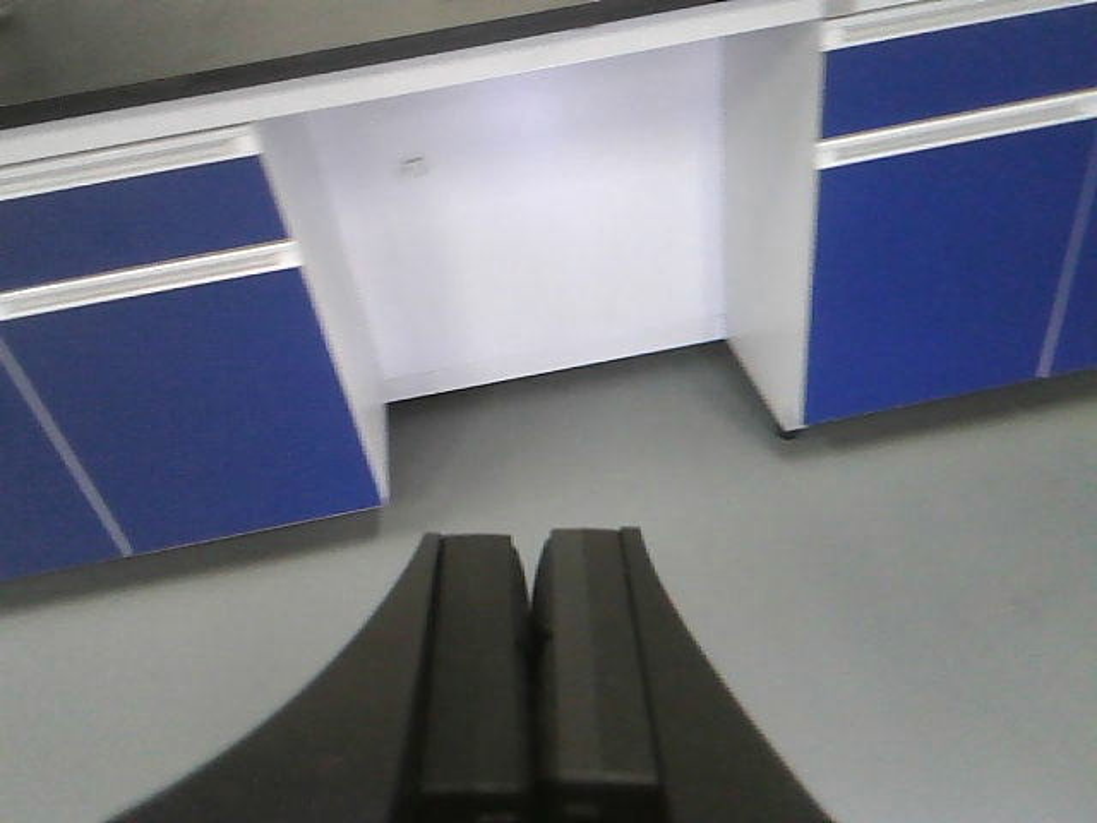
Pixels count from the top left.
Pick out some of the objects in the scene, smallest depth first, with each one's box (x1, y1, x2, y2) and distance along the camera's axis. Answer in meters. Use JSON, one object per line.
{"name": "blue lab cabinet", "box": [5, 269, 381, 552], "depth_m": 1.139}
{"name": "blue lab cabinet", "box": [806, 122, 1097, 424], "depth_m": 1.175}

